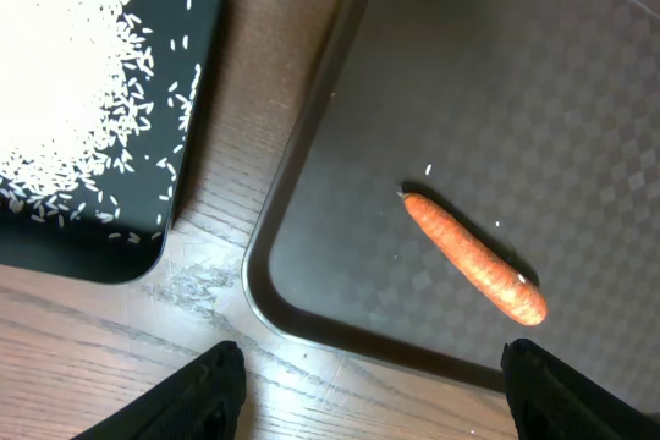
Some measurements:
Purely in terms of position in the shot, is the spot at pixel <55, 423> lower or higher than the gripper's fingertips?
lower
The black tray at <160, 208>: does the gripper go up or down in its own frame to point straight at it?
down
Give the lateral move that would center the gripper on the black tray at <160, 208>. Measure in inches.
4.9 inches to the left
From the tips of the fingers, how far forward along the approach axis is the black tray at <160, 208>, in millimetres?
about 143 millimetres
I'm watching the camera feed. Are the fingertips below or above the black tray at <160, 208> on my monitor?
below
